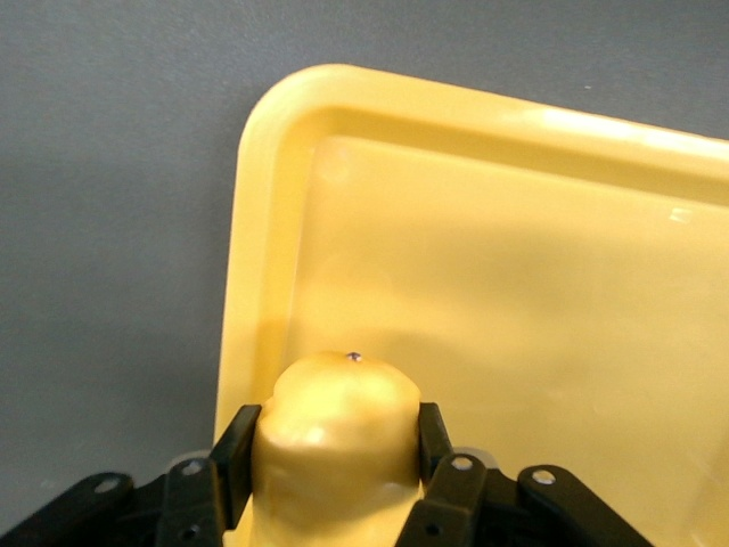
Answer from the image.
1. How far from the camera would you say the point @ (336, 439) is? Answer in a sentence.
By my estimate, the point @ (336, 439) is 5.3 inches from the camera.
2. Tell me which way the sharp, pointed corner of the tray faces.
The tray's visible corner is rounded, not sharp, and it faces the upper left.
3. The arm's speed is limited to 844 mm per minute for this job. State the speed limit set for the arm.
844 mm per minute
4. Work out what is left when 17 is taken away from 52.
35
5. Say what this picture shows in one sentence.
A black gripper holds a shiny, rounded yellow object over the corner of a yellow tray on a dark grey surface.
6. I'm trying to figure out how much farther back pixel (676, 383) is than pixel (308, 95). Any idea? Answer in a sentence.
The distance from the camera to pixel (676, 383) exceeds that to pixel (308, 95) by 2.3 inches.
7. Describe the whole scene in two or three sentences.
A yellow tray with rounded corners and a raised rim lies on a plain dark grey surface, running out of view on the right. At the bottom, two black gripper fingers with visible screws hold a glossy, rounded yellow object with a small dark spot on top.
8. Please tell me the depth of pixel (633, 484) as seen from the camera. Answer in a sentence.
The scene depth at pixel (633, 484) is 9.4 inches.
